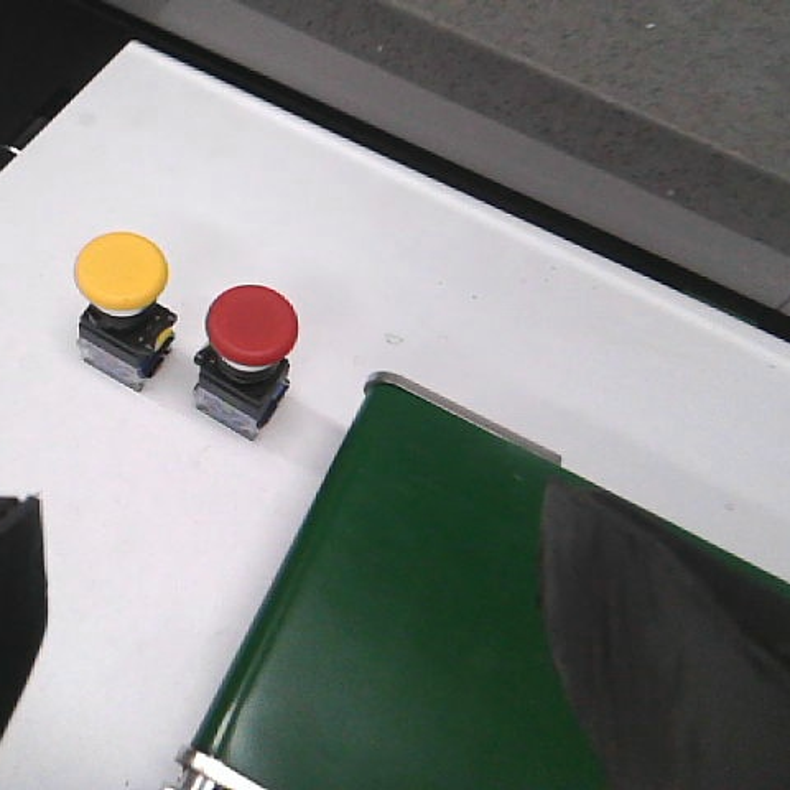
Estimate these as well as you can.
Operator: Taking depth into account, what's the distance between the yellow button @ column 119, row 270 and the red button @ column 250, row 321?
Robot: ~5.8 centimetres.
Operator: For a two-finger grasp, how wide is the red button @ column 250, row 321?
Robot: ~3.6 centimetres.
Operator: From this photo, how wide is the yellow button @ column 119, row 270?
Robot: ~3.6 centimetres.
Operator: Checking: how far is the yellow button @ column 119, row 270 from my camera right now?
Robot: ~32.9 centimetres.
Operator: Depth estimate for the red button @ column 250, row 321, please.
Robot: ~32.4 centimetres.
